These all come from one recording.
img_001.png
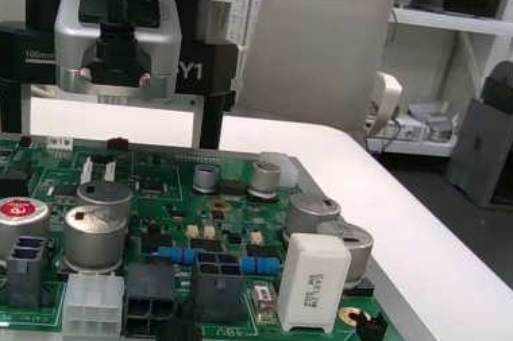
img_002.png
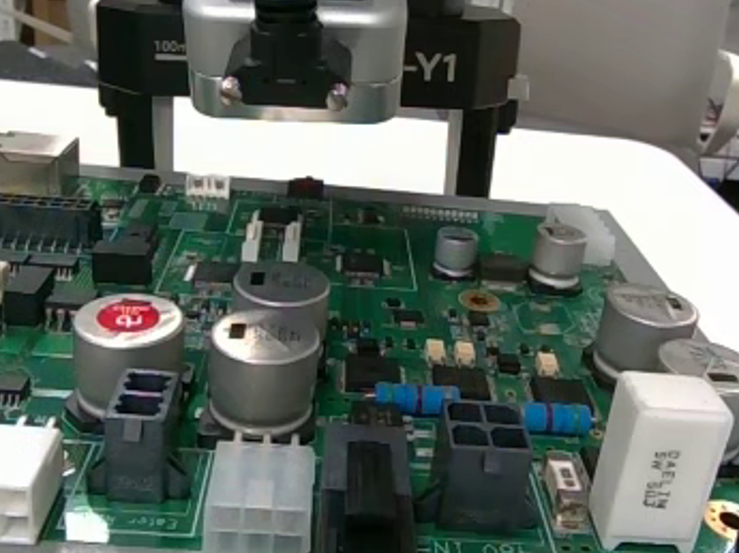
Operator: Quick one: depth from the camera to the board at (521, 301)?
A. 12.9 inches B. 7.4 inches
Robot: B
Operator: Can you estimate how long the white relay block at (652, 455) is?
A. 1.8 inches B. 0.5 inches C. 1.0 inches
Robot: C
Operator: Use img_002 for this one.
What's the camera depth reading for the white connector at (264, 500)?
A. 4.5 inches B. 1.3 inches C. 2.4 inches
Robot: A
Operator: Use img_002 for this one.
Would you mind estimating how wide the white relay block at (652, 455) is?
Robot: 0.6 inches
